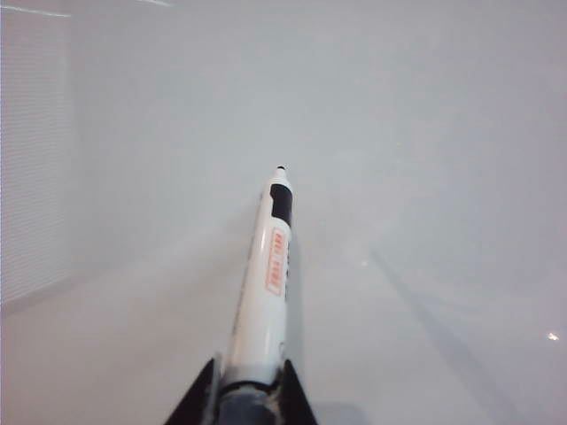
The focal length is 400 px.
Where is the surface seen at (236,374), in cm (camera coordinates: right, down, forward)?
(-1.2, 3.7, 9.2)

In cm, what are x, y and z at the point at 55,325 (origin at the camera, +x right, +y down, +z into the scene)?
(-24.4, 12.0, 42.4)

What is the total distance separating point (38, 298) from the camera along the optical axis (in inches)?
16.84

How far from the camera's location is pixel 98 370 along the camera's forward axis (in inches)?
15.80

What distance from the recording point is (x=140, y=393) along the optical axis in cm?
37.4

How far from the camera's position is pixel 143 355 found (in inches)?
14.17

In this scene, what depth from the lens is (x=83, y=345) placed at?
40.6 cm

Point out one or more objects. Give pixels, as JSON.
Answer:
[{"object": "marker pen", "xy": [265, 274]}]

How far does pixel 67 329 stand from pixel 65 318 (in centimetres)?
1.3

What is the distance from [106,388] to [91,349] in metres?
0.041

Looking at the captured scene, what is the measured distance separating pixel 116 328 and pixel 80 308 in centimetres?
5.3

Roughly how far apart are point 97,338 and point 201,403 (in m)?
0.362

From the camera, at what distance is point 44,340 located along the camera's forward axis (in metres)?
0.440

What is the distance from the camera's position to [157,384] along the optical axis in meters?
0.359

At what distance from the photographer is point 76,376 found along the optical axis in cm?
42.1
